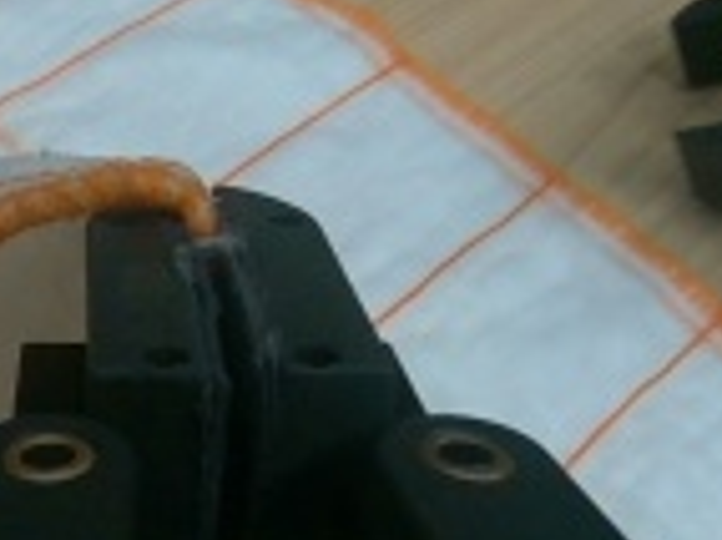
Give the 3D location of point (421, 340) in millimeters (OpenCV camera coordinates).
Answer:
(11, 14, 233)

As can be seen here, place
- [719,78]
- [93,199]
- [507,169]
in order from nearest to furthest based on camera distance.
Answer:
[93,199] → [507,169] → [719,78]

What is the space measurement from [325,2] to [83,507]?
9.07 inches

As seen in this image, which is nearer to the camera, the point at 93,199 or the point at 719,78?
the point at 93,199

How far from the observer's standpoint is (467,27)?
0.293m

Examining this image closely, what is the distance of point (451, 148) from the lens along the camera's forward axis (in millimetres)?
266

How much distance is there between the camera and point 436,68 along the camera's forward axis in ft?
0.922

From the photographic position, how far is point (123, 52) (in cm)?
24.9

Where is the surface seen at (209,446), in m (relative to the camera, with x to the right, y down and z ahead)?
(-0.011, 0.013, 0.079)

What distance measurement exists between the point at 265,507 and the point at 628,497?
0.525 ft

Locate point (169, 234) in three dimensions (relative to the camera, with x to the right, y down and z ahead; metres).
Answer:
(-0.018, -0.003, 0.101)

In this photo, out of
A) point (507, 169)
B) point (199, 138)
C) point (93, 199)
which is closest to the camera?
point (93, 199)

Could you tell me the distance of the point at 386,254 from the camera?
242 millimetres

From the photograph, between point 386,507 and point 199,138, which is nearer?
point 386,507

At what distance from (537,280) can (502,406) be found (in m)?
0.035

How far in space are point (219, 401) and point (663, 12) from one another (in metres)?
0.269

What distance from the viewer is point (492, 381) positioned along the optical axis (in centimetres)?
23.3

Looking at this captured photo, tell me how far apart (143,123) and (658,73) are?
139 millimetres

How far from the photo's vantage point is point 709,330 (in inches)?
10.22

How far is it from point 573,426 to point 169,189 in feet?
0.477

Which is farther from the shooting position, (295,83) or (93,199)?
(295,83)

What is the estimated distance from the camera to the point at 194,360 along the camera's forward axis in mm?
80

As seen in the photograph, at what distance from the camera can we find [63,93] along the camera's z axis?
23.7 cm
